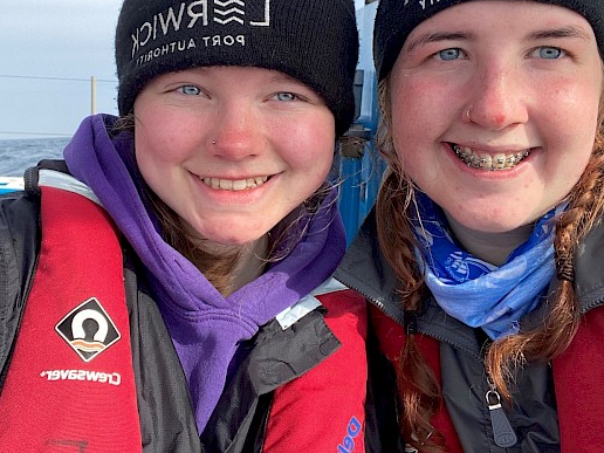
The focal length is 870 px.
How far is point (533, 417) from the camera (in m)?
0.705
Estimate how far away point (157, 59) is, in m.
0.739
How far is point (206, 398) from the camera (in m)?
0.711
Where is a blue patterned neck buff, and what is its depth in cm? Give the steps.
Location: (484, 279)
Endpoints: (421, 253), (542, 293)
Apparent span = √((542 − 421)² + (293 − 253)²) = 127 px
Physical span ≈ 10.2 cm
Depth = focal length × physical span ÷ apparent span = 870 × 10.2 ÷ 127 = 69.9 cm
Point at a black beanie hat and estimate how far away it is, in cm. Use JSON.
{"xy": [241, 2], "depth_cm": 73.8}
